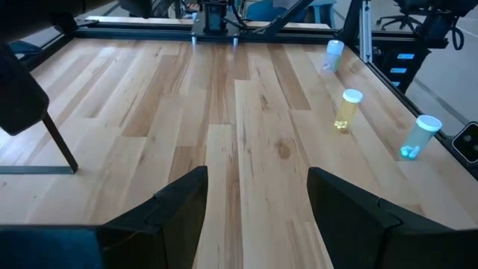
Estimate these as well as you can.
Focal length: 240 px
Suppose someone pokes the yellow bottle at 352,96 so it slides right in the picture; does it go away from the centre or toward the centre of the frame?
Away from the centre.
On a slide of this picture viewed from its reverse side, which way from the yellow bottle at 352,96 is the pale bluish bottle at 427,126, left or right?
Left.
Which border of the frame, right or left, lies nearest the pale bluish bottle at 427,126?
Right.
